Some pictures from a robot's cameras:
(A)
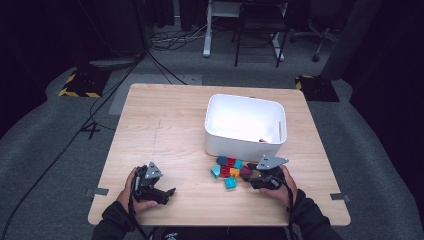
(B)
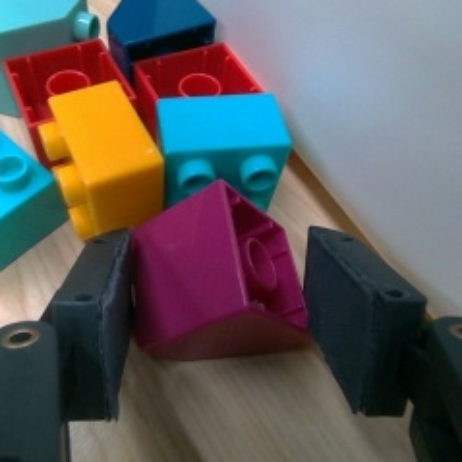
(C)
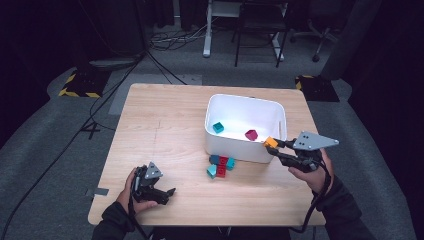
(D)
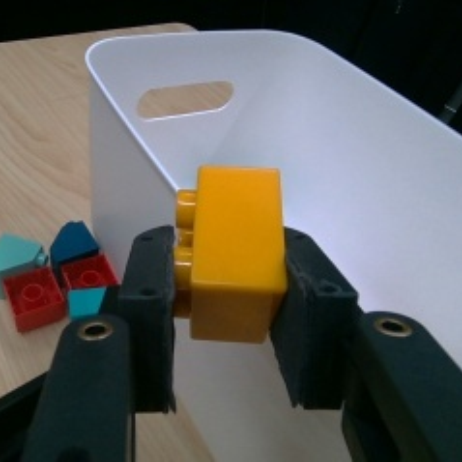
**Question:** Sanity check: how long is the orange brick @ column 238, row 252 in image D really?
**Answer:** 44 mm

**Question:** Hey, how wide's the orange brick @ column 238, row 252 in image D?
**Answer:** 24 mm

